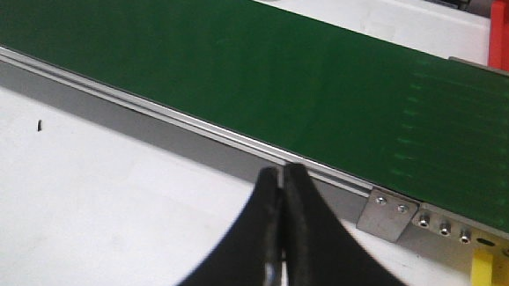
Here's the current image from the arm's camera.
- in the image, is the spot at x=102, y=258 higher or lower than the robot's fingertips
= lower
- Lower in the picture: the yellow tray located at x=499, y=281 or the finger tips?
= the yellow tray located at x=499, y=281
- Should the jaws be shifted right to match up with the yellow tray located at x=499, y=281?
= yes
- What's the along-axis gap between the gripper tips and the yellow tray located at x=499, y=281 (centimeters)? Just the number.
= 16.7
